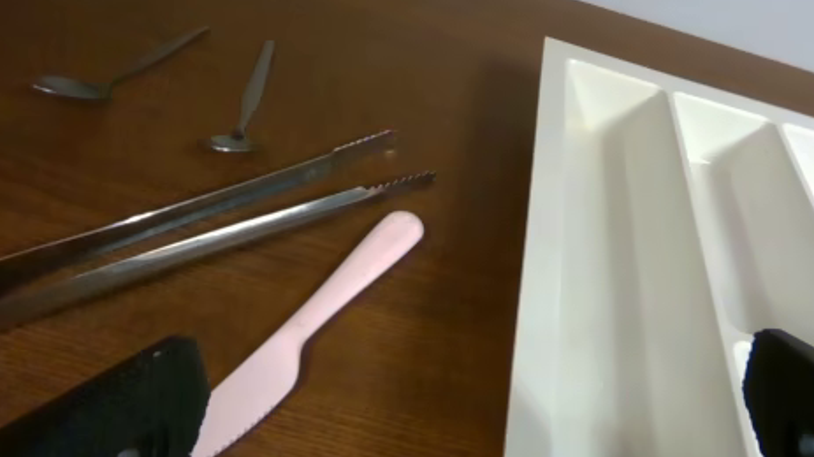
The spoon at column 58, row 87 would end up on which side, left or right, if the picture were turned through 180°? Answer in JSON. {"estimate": "right"}
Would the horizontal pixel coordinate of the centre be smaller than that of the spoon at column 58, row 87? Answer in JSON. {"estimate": "no"}
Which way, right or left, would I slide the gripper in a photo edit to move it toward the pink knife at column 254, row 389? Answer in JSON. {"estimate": "left"}
